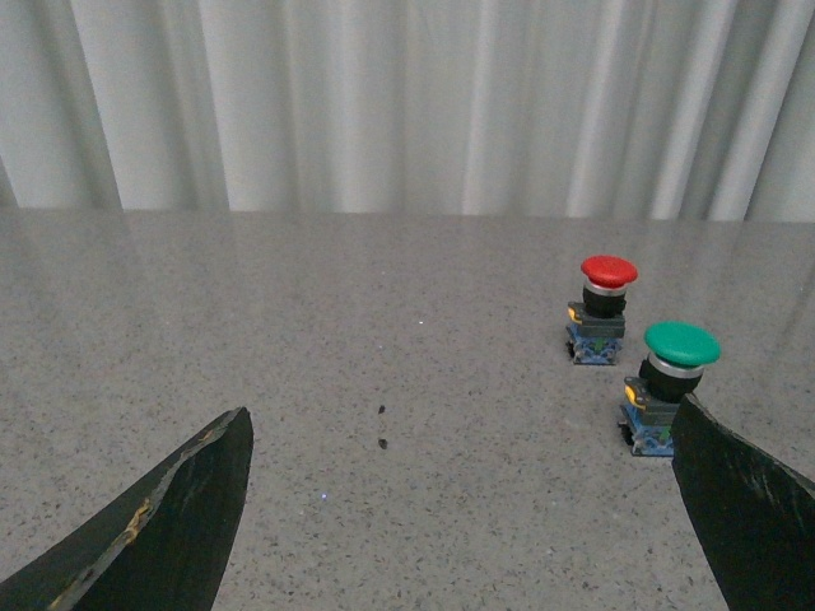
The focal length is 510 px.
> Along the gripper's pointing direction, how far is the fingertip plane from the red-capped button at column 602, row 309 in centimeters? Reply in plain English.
That'd be 23.6 cm.
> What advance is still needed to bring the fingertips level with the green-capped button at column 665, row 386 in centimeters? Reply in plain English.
Estimated 14.3 cm.
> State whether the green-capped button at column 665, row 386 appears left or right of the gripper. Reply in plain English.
Should be right.
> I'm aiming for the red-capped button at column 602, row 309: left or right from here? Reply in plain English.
The red-capped button at column 602, row 309? right.
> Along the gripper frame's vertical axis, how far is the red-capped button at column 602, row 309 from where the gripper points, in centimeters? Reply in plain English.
Move the gripper 10.9 cm down.
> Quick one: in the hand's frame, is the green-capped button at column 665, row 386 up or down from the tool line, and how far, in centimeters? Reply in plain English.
It's 10.5 cm down in the gripper's frame.
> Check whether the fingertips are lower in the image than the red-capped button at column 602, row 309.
Yes.
